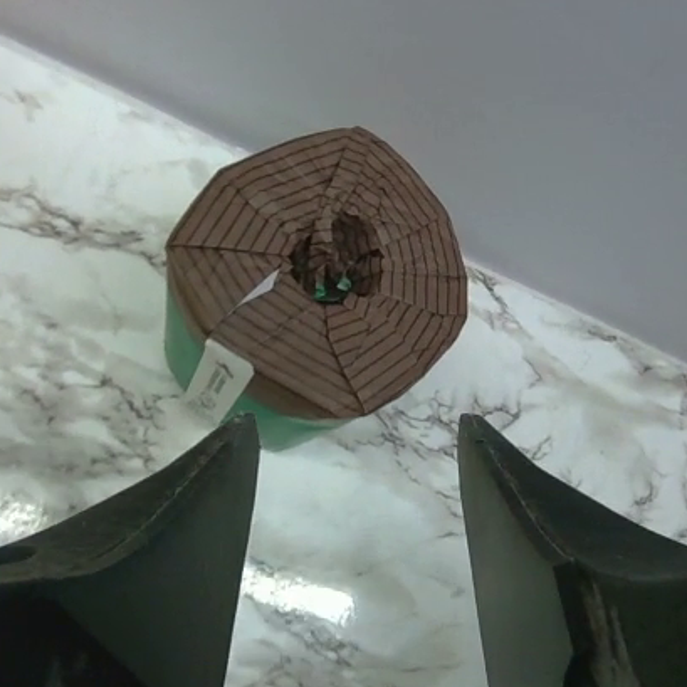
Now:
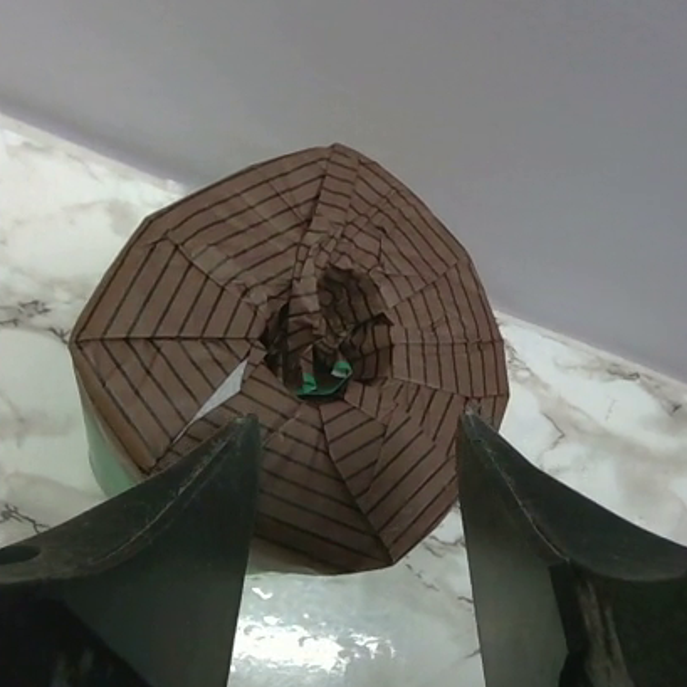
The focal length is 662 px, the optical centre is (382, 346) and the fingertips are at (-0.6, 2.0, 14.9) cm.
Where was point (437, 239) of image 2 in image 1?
[424, 200]
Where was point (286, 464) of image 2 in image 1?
[298, 340]
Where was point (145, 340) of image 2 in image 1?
[213, 249]
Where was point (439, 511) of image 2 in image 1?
[403, 384]
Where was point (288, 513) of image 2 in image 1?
[296, 371]
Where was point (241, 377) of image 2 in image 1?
[274, 280]
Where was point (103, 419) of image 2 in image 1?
[182, 296]
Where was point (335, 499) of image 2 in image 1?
[330, 367]
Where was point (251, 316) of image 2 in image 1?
[284, 241]
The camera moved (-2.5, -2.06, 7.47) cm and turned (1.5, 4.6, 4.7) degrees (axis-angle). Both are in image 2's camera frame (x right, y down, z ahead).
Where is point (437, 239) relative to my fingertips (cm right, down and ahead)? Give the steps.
Same point in image 1: (424, 200)
Lens distortion: small
With the camera's turn undone = (424, 200) rotated by (-1.5, -4.6, -4.7) degrees = (359, 217)
Disparity in x = 359 - 437 = -78 px
Pixels from centre = 359 - 382 = -23 px
Depth = (focal length · move right - pixels from centre · move ahead) / disparity = (662 · (-2.5) - (-23) · 7.47) / (-78) = (-1655 - (-171.81)) / (-78) = -1483.19 / (-78) = 19.0 cm
Right of the camera = (x - centre x) · depth / focal length = (437 - 382) · 19.0 / 662 = 1.6 cm
Down from the camera = (y - centre y) · depth / focal length = (239 - 346) · 19.0 / 662 = -3.1 cm
Offset = (right, down, depth) - fingertips = (1.6, -3.1, 19.0) - (-0.6, 2.0, 14.9) = (2.2, -5.1, 4.1) cm
If I closed now, would that point be between the fingertips? no
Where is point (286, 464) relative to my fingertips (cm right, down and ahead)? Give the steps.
Same point in image 1: (298, 340)
Lens distortion: small
With the camera's turn undone = (298, 340) rotated by (-1.5, -4.6, -4.7) degrees = (244, 367)
Disparity in y = 367 - 464 = -97 px
Pixels from centre = 367 - 346 = 21 px
Depth = (focal length · move down - pixels from centre · move ahead) / disparity = (662 · (-2.06) - 21 · 7.47) / (-97) = (-1363.72 - 156.87) / (-97) = -1520.59 / (-97) = 15.7 cm
Right of the camera = (x - centre x) · depth / focal length = (286 - 382) · 15.7 / 662 = -2.3 cm
Down from the camera = (y - centre y) · depth / focal length = (464 - 346) · 15.7 / 662 = 2.8 cm
Offset = (right, down, depth) - fingertips = (-2.3, 2.8, 15.7) - (-0.6, 2.0, 14.9) = (-1.7, 0.8, 0.8) cm
If I closed now, would that point be between the fingertips? maybe
